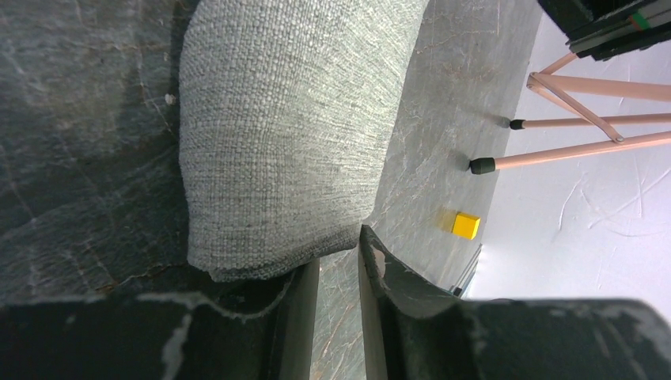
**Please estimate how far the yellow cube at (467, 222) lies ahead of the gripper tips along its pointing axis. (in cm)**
15.7 centimeters

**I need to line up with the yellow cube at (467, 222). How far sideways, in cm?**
right by 15.9 centimeters

